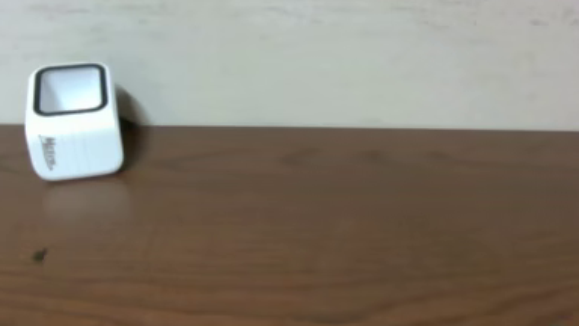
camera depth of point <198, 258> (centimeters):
38.4
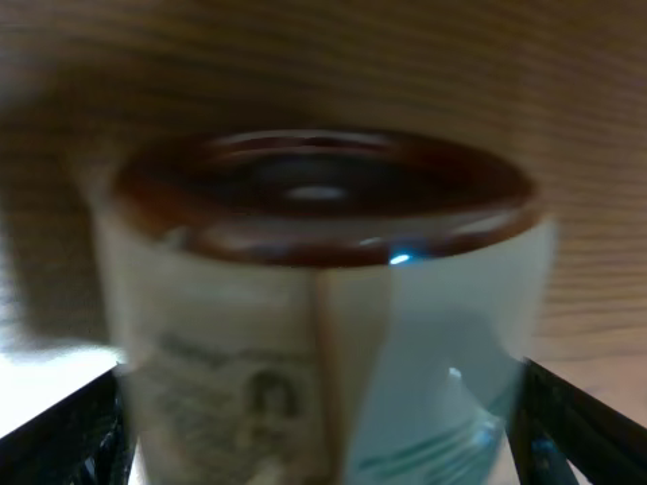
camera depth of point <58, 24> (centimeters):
7.7
